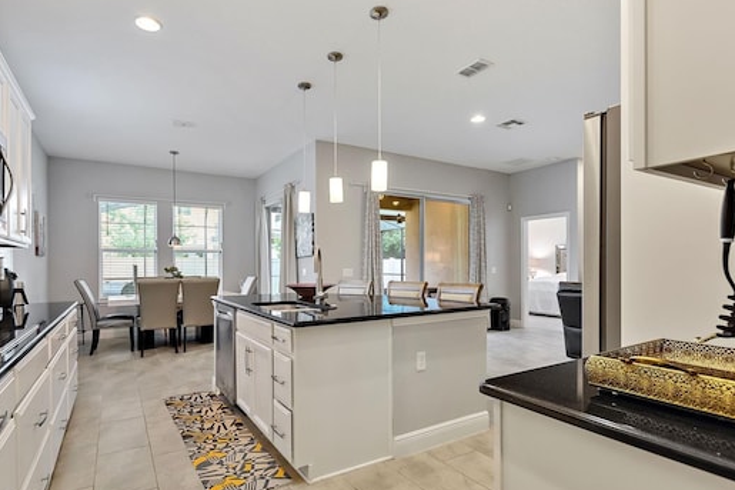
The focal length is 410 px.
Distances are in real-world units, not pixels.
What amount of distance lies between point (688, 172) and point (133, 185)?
7785 millimetres

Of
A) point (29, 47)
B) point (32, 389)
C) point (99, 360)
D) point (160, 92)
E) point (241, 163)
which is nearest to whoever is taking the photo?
point (32, 389)

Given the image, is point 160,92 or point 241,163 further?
point 241,163

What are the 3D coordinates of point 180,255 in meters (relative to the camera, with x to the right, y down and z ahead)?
(-3.42, 0.19, 7.42)

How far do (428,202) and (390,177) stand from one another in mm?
1012

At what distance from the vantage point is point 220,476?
2.23 meters

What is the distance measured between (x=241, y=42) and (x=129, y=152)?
3.98 m

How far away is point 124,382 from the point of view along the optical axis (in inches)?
156

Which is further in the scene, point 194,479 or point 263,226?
point 263,226

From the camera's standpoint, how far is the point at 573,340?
4837 millimetres

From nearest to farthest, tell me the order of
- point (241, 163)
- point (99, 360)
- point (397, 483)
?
1. point (397, 483)
2. point (99, 360)
3. point (241, 163)

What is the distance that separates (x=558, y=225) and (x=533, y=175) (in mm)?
2764

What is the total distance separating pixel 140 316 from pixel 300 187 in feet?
9.18

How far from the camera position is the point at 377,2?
2785mm

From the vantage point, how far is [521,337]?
6.50 meters

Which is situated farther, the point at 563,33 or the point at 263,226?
the point at 263,226

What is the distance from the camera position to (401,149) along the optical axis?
6.36m

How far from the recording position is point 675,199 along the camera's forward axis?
1.33m

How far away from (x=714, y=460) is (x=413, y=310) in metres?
2.00

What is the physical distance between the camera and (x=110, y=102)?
4.29 m

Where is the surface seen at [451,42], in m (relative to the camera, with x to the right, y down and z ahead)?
(0.64, -1.55, 3.30)

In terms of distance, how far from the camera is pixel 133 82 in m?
3.84

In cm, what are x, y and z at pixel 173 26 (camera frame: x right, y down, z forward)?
(-139, -155, 299)
